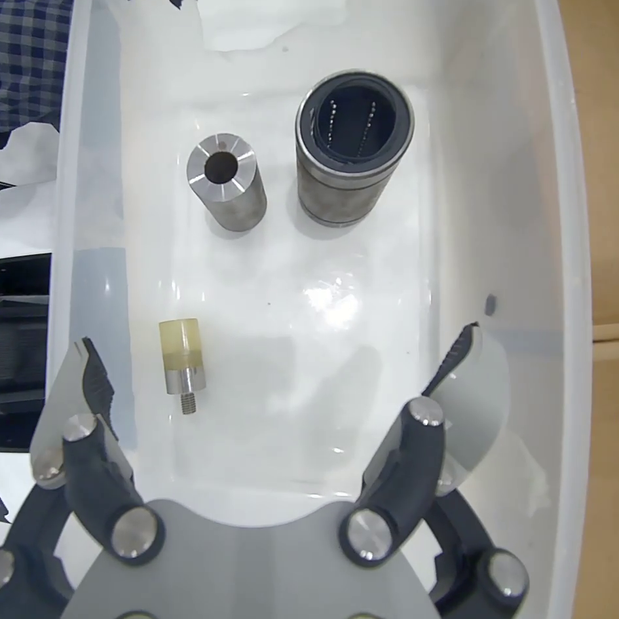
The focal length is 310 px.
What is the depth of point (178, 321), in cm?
19.7
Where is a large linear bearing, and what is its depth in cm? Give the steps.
Location: (355, 162)
Endpoints: (295, 118), (392, 173)
Size in pixels = √((392 - 295)² + (173 - 118)²) = 112 px
Real size ≈ 4.9 cm
Depth = focal length × real size / size in pixels = 310 × 4.9 / 112 = 13.6 cm
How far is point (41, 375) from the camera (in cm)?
52.3
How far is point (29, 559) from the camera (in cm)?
6.6
